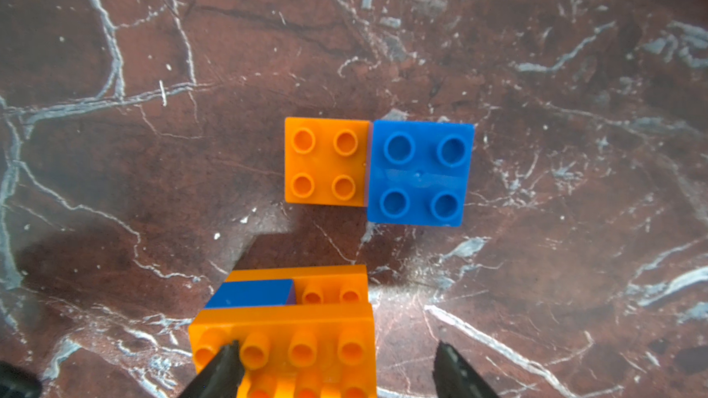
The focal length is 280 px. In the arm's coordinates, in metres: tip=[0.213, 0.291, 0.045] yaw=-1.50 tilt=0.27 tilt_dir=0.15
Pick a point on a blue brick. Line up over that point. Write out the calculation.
Blue brick: at (421, 154)
Going straight down, the gripper lands at: (337, 358)
Error right in the image ≈ 0.026 m
Error up in the image ≈ 0.064 m
Image right, in the arm's axes = (cos(yaw), sin(yaw)) = (cos(-1.50), sin(-1.50)) = (0.071, -0.997)
Image up, in the arm's axes = (-sin(yaw), cos(yaw)) = (0.997, 0.071)
Move = error right × image right + error up × image up = 0.026 × (0.071, -0.997) + 0.064 × (0.997, 0.071) = (0.066, -0.021) m
New position = tip + move = (0.213, 0.291) + (0.066, -0.021) = (0.279, 0.270) m
Length of the move = √(0.066² + (-0.021)²) = 0.069 m
Lined up before moving (within 0.02 m)? 0.069 ≥ 0.02, so no
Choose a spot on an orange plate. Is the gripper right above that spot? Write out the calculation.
Orange plate: at (307, 347)
Going straight down, the gripper lands at: (337, 358)
Error right in the image ≈ -0.011 m
Error up in the image ≈ 0.005 m
Image right, in the arm's axes = (cos(yaw), sin(yaw)) = (cos(-1.50), sin(-1.50)) = (0.071, -0.997)
Image up, in the arm's axes = (-sin(yaw), cos(yaw)) = (0.997, 0.071)
Move = error right × image right + error up × image up = -0.011 × (0.071, -0.997) + 0.005 × (0.997, 0.071) = (0.004, 0.011) m
New position = tip + move = (0.213, 0.291) + (0.004, 0.011) = (0.217, 0.302) m
Length of the move = √(0.004² + 0.011²) = 0.012 m
Lined up (within 0.02 m)? 0.012 < 0.02, so yes
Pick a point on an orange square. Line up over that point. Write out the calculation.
Orange square: at (324, 144)
Going straight down, the gripper lands at: (337, 358)
Error right in the image ≈ -0.006 m
Error up in the image ≈ 0.067 m
Image right, in the arm's axes = (cos(yaw), sin(yaw)) = (cos(-1.50), sin(-1.50)) = (0.071, -0.997)
Image up, in the arm's axes = (-sin(yaw), cos(yaw)) = (0.997, 0.071)
Move = error right × image right + error up × image up = -0.006 × (0.071, -0.997) + 0.067 × (0.997, 0.071) = (0.066, 0.011) m
New position = tip + move = (0.213, 0.291) + (0.066, 0.011) = (0.279, 0.302) m
Length of the move = √(0.066² + 0.011²) = 0.067 m
Lined up before moving (within 0.02 m)? 0.067 ≥ 0.02, so no
